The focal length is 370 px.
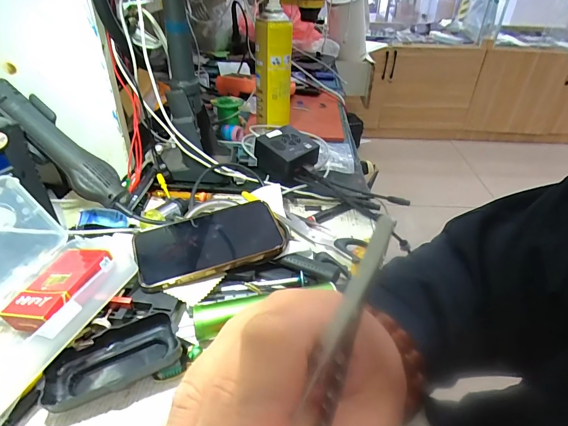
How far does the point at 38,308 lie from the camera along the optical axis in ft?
1.056

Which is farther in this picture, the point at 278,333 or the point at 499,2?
the point at 499,2

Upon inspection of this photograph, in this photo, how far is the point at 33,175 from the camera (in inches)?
16.47

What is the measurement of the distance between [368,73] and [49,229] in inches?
47.41

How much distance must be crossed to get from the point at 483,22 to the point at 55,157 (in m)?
2.462

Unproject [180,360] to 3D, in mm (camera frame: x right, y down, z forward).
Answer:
(-91, 129, 323)

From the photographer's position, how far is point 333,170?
62.5 centimetres

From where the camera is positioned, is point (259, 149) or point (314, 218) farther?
point (259, 149)

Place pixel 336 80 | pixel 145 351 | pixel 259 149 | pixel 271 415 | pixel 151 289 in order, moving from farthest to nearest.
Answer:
pixel 336 80, pixel 259 149, pixel 151 289, pixel 145 351, pixel 271 415

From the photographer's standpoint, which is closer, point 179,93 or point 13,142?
point 13,142

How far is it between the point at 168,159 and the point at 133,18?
22.9 cm

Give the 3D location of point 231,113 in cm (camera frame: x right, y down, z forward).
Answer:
(-10.2, -19.5, 72.3)

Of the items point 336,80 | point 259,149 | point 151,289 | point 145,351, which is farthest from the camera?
point 336,80

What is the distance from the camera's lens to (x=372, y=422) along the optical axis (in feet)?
0.484

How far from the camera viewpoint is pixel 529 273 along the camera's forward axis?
0.898 ft

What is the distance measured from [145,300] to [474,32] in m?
2.669

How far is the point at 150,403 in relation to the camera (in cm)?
31.1

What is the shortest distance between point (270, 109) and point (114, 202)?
14.54 inches

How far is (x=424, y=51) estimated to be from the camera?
7.163 feet

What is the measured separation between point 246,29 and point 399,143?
1804 mm

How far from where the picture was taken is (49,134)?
0.427 meters

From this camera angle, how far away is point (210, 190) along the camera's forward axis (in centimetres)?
57.4

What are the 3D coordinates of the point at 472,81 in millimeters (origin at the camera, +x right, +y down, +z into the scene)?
(1186, -828, 2319)
